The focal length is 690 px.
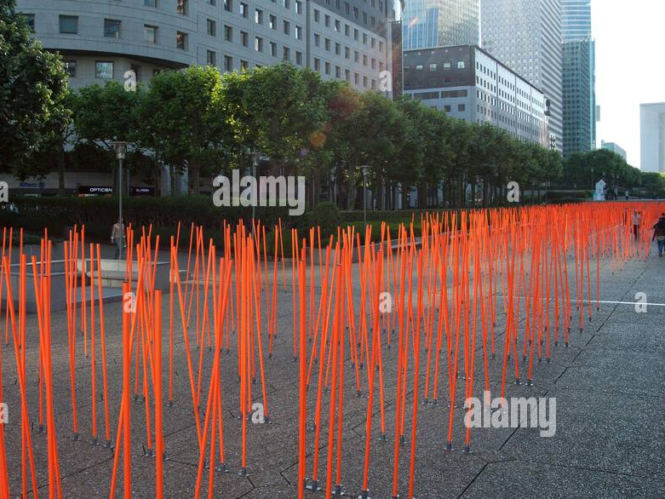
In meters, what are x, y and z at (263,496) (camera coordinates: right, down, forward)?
(-0.49, 1.74, 4.88)

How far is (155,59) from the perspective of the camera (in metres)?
53.8

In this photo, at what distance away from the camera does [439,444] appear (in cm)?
617

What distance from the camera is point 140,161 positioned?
5089 centimetres

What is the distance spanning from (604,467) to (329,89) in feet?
126

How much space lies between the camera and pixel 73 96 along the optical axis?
138ft

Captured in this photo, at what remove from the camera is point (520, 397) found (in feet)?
25.7

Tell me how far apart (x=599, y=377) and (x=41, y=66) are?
2403 cm

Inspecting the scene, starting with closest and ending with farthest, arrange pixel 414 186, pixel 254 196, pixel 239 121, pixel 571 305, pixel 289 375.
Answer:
pixel 289 375 < pixel 571 305 < pixel 254 196 < pixel 239 121 < pixel 414 186

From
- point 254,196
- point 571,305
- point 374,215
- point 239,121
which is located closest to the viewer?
point 571,305

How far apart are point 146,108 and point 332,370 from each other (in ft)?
118

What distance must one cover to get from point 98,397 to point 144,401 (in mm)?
551

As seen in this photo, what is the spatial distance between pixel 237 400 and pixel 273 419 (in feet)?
2.51

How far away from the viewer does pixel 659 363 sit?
9.50 meters

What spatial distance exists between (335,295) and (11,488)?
3.41 meters

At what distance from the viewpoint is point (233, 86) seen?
120ft

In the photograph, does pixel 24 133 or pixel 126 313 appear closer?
pixel 126 313

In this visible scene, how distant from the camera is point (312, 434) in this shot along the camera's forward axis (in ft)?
20.7

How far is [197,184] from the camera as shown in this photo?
3902cm

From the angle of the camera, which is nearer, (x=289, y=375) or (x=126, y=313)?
(x=126, y=313)

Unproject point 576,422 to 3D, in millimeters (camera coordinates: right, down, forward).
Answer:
(2293, 1644, 6869)

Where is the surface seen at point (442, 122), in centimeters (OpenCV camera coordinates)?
(968, -1139, 6250)
